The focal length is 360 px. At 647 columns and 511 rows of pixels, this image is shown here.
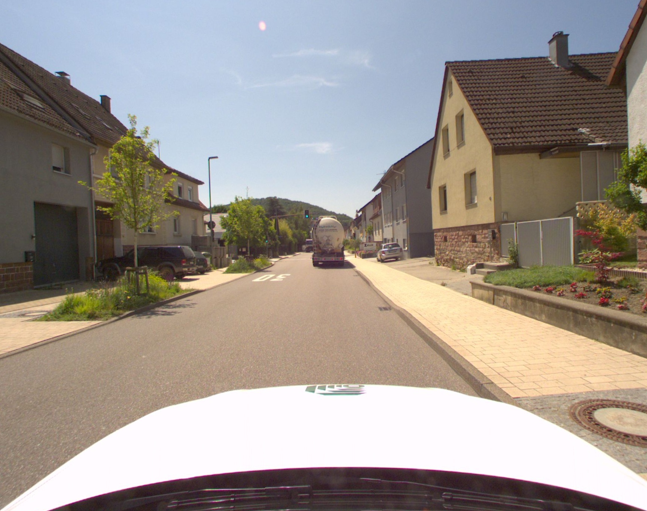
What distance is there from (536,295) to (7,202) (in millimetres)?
17267

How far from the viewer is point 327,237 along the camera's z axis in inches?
1049

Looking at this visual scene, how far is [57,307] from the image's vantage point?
1027cm

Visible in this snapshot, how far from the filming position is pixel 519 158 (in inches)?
502

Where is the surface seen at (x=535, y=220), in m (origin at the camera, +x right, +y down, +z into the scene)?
(7.58, -1.22, 12.76)

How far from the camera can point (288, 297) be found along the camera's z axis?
1149 centimetres

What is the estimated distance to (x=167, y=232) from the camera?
26781 mm

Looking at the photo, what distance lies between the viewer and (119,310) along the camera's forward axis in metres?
9.26

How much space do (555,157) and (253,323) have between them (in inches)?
471

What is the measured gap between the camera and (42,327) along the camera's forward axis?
7.79 metres

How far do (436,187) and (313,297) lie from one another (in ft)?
38.3

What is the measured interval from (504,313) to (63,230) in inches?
739

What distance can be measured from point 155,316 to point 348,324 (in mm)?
4876

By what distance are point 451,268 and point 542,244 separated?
746cm

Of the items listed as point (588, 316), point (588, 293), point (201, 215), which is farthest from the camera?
point (201, 215)

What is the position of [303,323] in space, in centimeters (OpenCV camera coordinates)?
(-40, 137, 747)

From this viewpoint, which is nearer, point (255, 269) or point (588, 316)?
point (588, 316)

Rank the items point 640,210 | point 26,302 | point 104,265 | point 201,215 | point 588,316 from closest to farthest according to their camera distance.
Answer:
point 588,316
point 640,210
point 26,302
point 104,265
point 201,215

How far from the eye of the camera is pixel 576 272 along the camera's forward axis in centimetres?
714

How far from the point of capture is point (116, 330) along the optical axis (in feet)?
24.3

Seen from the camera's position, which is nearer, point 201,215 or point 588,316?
point 588,316

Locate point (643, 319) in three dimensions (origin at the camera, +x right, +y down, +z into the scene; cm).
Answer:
(366, 72, 408)

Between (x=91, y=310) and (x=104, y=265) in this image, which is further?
(x=104, y=265)
